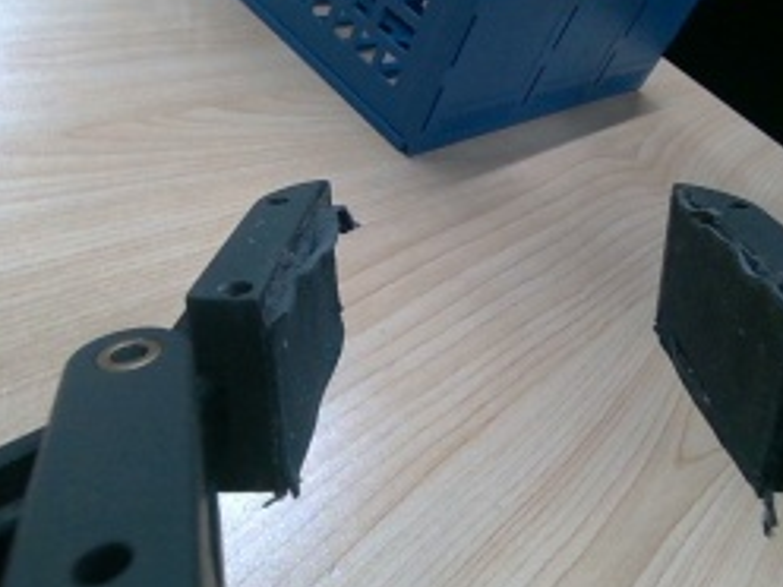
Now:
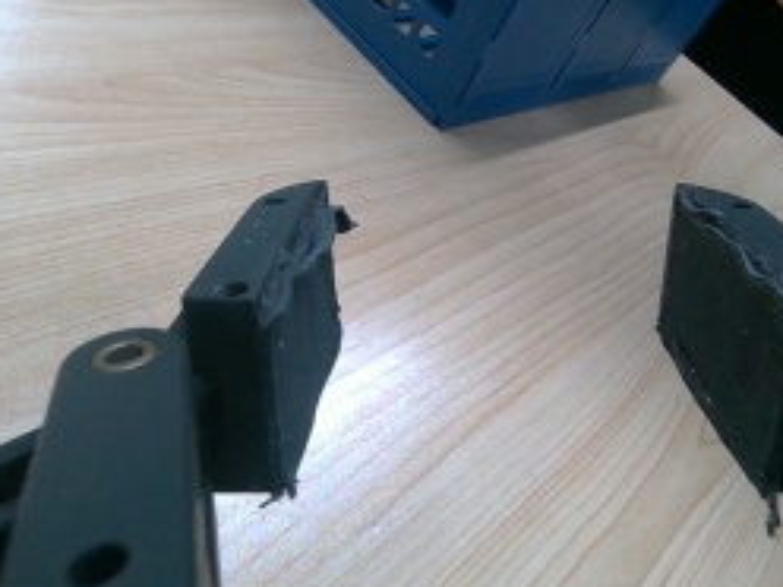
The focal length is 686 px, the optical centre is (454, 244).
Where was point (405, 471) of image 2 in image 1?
[367, 511]
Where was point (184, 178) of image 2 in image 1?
[144, 225]
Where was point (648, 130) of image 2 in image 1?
[627, 140]
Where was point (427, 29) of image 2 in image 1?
[389, 57]
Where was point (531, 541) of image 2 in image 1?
[499, 575]
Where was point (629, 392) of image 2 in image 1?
[604, 413]
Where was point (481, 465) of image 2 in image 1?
[447, 499]
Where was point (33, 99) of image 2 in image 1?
out of view
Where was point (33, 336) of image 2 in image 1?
out of view
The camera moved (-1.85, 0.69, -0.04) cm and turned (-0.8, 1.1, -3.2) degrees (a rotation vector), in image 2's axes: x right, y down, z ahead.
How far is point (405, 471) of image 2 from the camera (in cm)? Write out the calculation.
Same point in image 1: (367, 511)
Lens distortion: small
Corrected for the turn = (367, 511) rotated by (0.8, -1.1, 3.2) degrees = (340, 495)
Parallax in x = 340 - 405 = -65 px
Pixels from centre = 340 - 454 = -114 px
Depth = (focal length * move right - pixels from centre * move ahead) / parallax = (686 * (-1.85) - (-114) * (-0.04)) / (-65) = (-1269.1 - 4.56) / (-65) = -1273.66 / (-65) = 19.6 cm
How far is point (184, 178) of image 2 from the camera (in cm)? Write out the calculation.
Same point in image 1: (144, 225)
Lens distortion: small
Corrected for the turn = (144, 225) rotated by (0.8, -1.1, 3.2) degrees = (130, 197)
Parallax in x = 130 - 184 = -54 px
Pixels from centre = 130 - 454 = -324 px
Depth = (focal length * move right - pixels from centre * move ahead) / parallax = (686 * (-1.85) - (-324) * (-0.04)) / (-54) = (-1269.1 - 12.96) / (-54) = -1282.06 / (-54) = 23.7 cm
